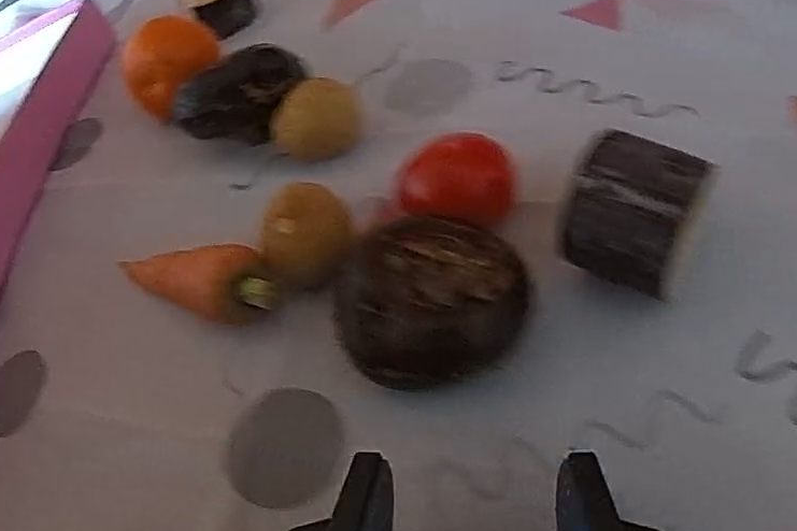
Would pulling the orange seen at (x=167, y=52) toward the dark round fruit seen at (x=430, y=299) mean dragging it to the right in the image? yes
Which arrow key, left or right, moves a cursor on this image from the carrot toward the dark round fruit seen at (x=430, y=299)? right
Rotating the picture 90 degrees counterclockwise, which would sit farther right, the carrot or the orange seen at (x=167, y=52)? the carrot
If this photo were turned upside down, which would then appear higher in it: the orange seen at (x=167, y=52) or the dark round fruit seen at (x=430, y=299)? the dark round fruit
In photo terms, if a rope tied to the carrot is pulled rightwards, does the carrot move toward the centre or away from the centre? toward the centre
